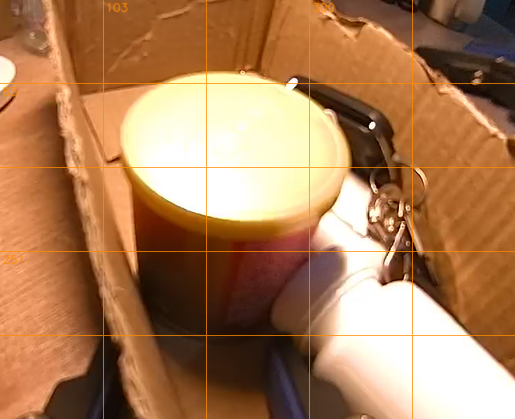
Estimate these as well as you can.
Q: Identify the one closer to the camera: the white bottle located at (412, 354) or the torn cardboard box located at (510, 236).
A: the white bottle
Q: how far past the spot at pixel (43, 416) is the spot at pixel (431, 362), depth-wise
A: approx. 24 millimeters
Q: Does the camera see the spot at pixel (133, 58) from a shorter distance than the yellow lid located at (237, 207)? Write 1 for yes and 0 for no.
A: 0
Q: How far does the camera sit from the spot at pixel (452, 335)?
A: approx. 100 millimeters
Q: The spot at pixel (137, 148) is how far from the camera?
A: approx. 94 millimeters
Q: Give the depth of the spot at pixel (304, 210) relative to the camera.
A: approx. 91 millimeters
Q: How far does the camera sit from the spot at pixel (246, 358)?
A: approx. 128 millimeters
